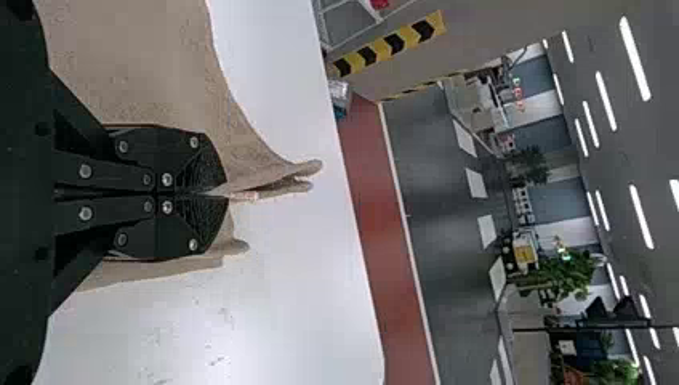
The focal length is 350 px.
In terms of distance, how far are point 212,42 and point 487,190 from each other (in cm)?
879.3

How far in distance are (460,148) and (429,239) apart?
3.435 m

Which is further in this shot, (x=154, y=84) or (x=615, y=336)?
(x=615, y=336)

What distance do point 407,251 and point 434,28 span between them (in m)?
1.838

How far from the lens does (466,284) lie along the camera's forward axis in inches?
182.49

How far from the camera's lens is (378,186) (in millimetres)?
2893

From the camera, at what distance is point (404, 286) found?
2.869m

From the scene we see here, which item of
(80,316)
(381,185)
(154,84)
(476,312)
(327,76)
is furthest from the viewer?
(476,312)

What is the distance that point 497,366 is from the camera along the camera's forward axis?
16.064 feet

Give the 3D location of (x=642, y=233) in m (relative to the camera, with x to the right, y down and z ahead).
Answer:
(6.013, 0.854, 6.946)

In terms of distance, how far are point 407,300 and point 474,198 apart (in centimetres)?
438.4

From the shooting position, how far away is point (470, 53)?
7.844 ft

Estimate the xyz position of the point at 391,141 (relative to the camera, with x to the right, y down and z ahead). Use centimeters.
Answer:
(45.9, -48.1, 342.1)

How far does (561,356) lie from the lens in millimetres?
11187

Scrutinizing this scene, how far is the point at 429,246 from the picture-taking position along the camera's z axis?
3.664m

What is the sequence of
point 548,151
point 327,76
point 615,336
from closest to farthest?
point 327,76 < point 615,336 < point 548,151

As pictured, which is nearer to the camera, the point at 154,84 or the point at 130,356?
the point at 130,356

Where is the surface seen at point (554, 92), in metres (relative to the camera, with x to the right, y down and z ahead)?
(7.505, -3.525, 12.322)

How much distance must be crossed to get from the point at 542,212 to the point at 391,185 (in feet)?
41.249

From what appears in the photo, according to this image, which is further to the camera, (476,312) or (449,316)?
(476,312)

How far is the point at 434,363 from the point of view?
3056mm

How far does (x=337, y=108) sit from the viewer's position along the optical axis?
2.197 metres

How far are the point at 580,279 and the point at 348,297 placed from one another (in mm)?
8984
